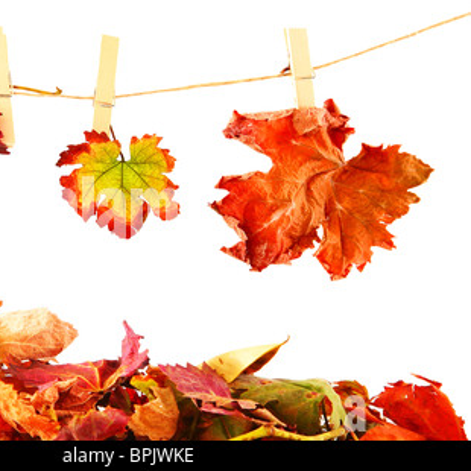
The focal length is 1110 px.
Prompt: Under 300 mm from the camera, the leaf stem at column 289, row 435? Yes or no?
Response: no

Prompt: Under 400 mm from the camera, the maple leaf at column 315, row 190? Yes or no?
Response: no

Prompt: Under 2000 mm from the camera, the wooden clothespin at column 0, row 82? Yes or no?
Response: yes

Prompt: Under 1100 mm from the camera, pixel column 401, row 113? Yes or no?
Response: yes

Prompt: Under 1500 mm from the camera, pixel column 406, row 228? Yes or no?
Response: yes

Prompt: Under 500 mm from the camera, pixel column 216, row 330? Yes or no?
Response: no

